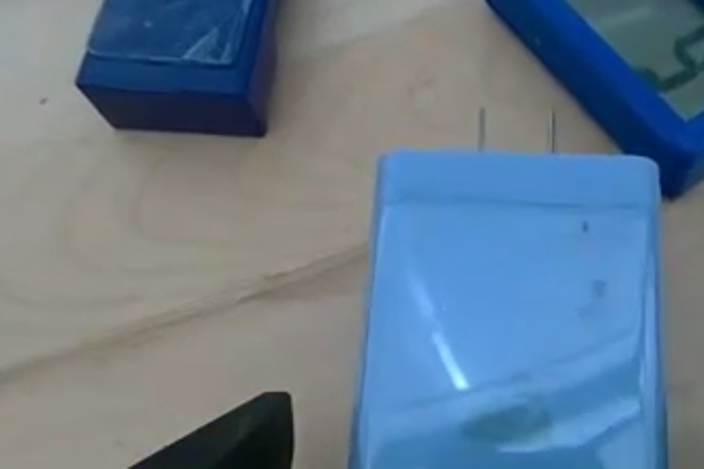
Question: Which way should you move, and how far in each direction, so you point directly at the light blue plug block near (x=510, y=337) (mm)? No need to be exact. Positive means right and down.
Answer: 0, -13

